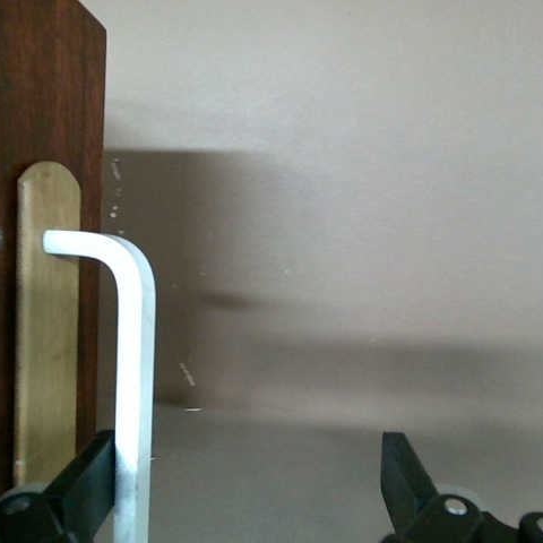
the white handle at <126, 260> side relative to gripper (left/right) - left
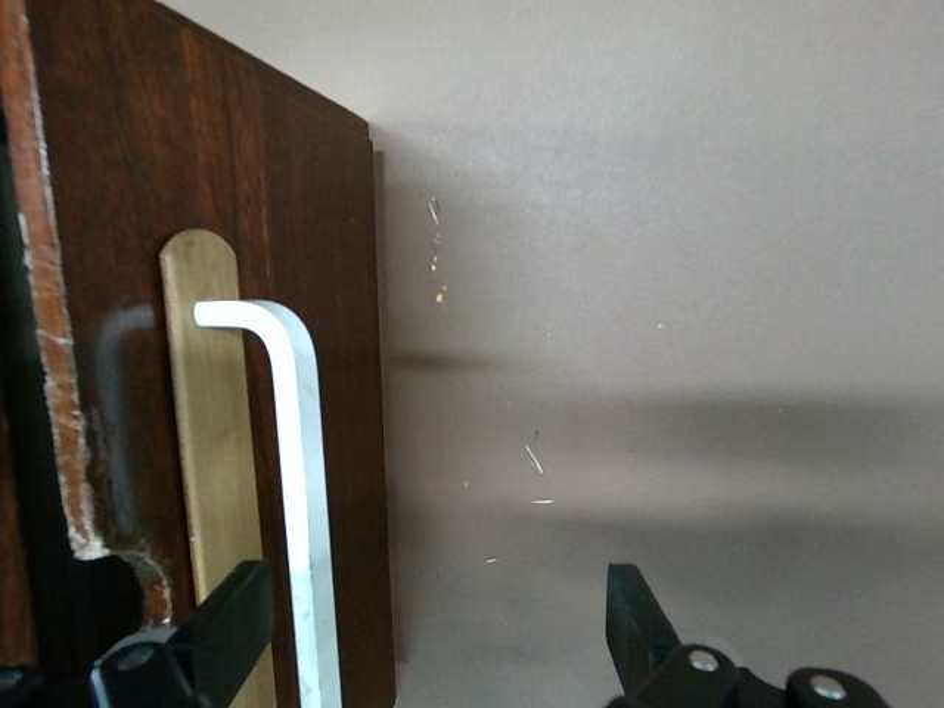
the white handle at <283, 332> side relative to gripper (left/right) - left
